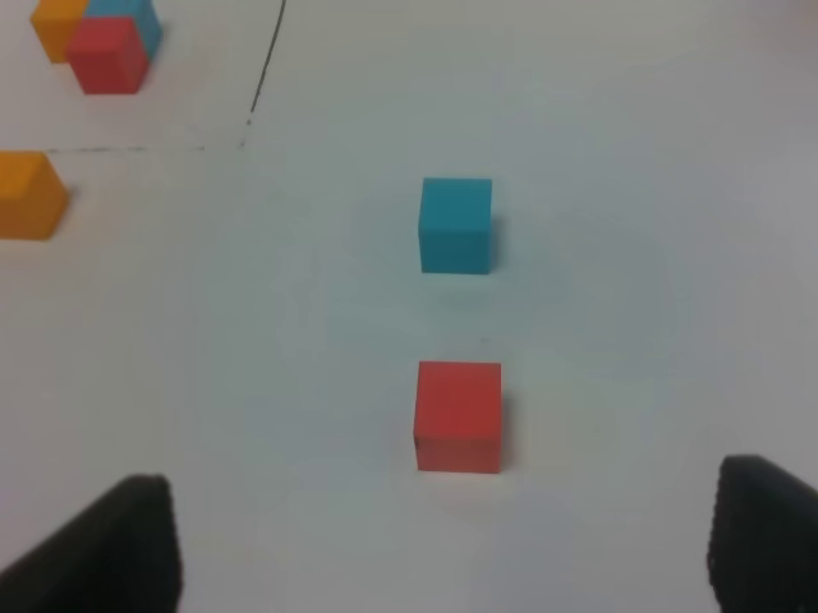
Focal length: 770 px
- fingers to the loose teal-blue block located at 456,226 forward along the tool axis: 32 cm
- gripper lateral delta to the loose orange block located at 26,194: 23 cm left
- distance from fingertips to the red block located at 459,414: 24 cm
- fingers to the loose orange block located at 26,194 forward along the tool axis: 37 cm
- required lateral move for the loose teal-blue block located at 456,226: Right
